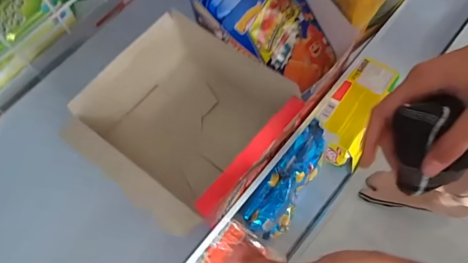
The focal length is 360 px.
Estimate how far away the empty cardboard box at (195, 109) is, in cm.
35.8
